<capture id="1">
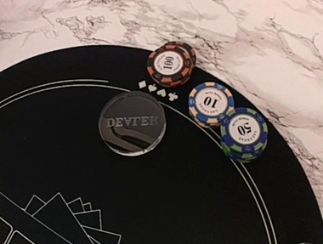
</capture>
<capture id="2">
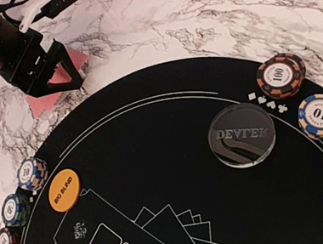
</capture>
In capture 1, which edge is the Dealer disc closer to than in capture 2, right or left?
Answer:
left
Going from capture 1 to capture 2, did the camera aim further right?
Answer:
no
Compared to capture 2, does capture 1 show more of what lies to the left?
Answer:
no
